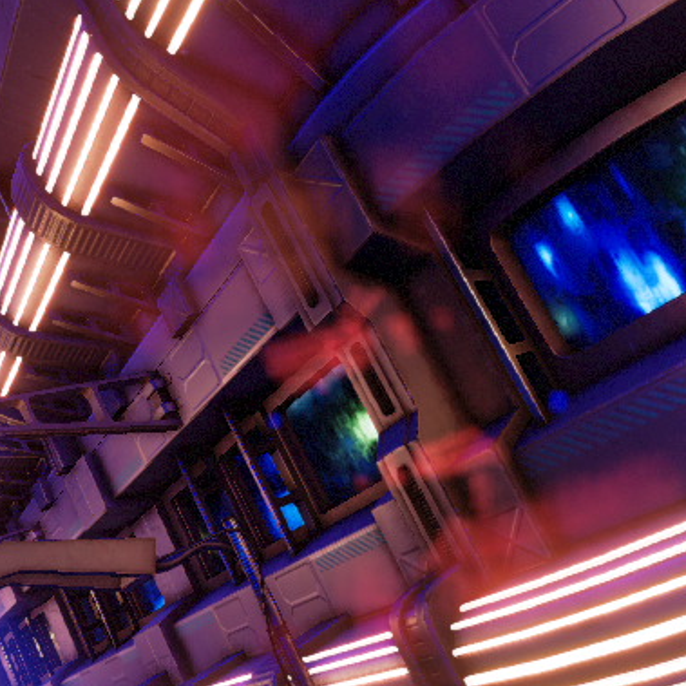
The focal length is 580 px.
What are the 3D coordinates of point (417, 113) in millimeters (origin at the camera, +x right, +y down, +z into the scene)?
(467, -1358, 3669)

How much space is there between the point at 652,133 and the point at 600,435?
2.04 m

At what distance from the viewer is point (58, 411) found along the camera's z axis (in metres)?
7.53

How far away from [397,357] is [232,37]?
2.40 meters

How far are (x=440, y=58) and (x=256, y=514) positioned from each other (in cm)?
481

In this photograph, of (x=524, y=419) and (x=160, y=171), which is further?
(x=160, y=171)

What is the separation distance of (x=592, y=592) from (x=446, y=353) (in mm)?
1997

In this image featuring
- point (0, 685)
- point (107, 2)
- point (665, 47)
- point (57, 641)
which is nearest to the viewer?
point (665, 47)

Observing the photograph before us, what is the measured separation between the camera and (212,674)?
17.9ft

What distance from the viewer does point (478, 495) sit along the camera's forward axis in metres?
3.40

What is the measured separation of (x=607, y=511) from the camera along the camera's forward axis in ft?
9.97

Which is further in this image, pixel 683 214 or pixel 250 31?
pixel 250 31

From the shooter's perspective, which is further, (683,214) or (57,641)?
(57,641)

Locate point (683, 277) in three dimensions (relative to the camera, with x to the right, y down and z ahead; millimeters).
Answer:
(2154, -398, 3546)

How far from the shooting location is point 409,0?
4.00m

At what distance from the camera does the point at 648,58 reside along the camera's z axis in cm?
338

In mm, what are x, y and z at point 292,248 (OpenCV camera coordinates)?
(-325, -608, 4093)

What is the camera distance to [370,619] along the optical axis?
4284mm

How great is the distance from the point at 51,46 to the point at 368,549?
6.61 meters

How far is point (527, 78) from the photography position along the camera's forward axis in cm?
335

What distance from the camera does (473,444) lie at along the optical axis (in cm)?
365

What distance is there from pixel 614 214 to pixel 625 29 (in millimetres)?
1049

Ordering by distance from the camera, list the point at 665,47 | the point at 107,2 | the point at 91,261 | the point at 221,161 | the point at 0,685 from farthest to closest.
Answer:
the point at 0,685
the point at 91,261
the point at 221,161
the point at 107,2
the point at 665,47
